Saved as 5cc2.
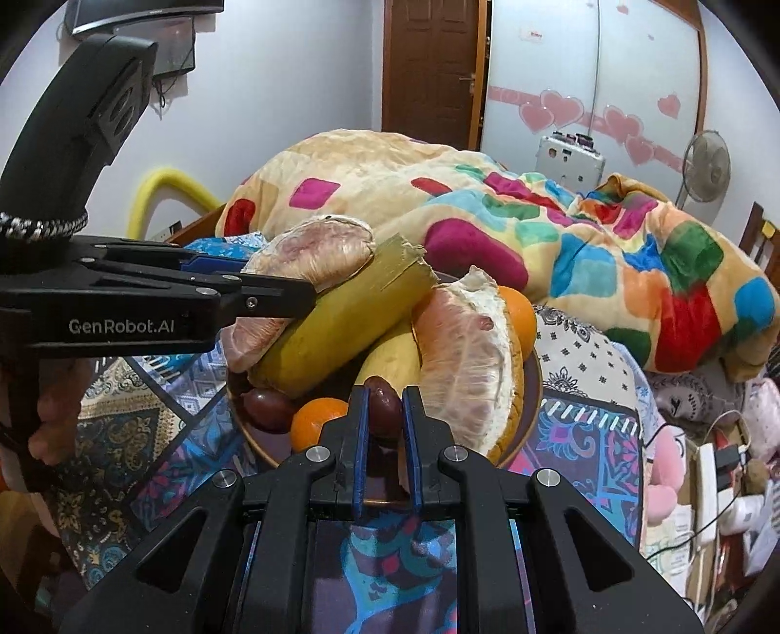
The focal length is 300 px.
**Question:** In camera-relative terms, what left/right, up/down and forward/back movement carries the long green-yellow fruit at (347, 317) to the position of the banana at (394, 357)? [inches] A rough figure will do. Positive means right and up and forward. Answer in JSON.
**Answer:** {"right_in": 1, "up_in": -1, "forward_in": 0}

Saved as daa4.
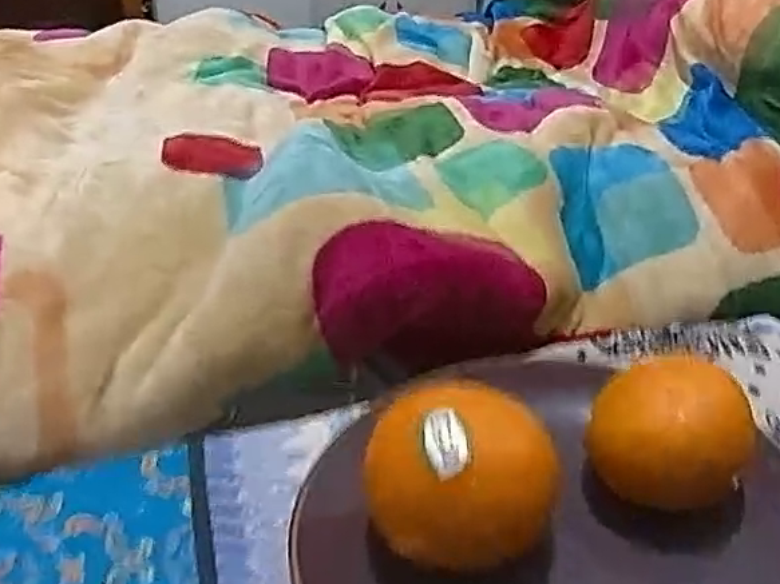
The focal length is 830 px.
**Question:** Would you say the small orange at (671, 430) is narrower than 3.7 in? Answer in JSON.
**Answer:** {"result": true}

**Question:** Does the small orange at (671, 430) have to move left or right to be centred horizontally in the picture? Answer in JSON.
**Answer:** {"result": "left"}

